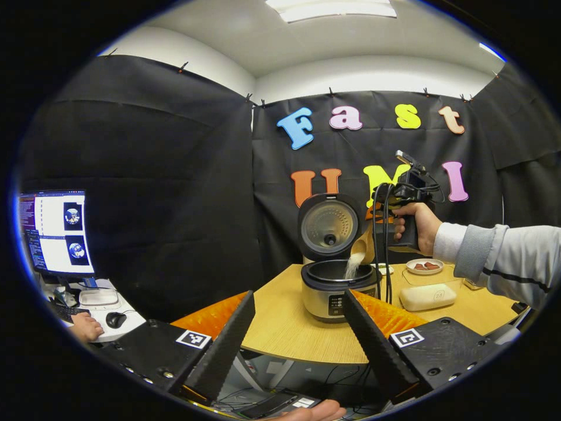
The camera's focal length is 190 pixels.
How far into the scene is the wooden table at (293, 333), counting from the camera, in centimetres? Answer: Close to 38.0 cm.
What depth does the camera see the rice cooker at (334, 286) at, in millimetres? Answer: Approximately 407 mm.
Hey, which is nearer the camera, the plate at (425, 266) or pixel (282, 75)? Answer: The plate at (425, 266) is closest.
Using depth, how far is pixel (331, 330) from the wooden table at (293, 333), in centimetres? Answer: About 9.7 cm, straight-line.
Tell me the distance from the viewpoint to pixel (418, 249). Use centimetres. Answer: Around 25.7 cm.
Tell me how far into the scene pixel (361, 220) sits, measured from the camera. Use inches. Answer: The depth is 22.6 in.
